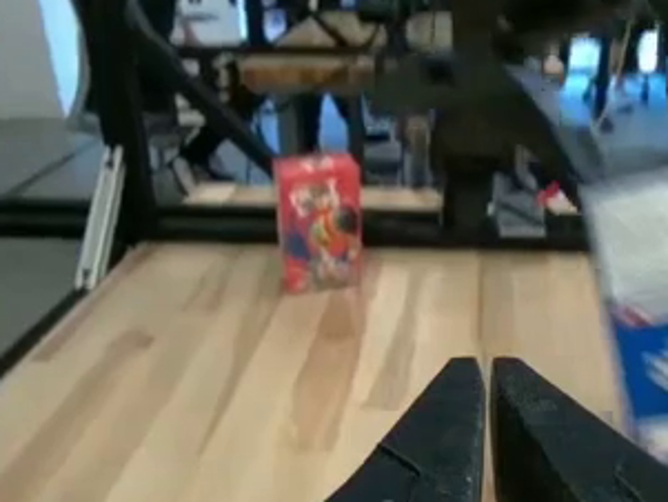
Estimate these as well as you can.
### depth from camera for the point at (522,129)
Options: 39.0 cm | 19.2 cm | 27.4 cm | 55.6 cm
27.4 cm

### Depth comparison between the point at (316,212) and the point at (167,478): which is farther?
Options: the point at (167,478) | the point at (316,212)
the point at (316,212)

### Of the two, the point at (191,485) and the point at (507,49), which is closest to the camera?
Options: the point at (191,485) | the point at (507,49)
the point at (507,49)

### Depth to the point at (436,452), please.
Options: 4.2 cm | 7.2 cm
7.2 cm

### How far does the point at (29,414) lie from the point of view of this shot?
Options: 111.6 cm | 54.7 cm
54.7 cm

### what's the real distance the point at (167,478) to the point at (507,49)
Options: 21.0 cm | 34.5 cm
34.5 cm

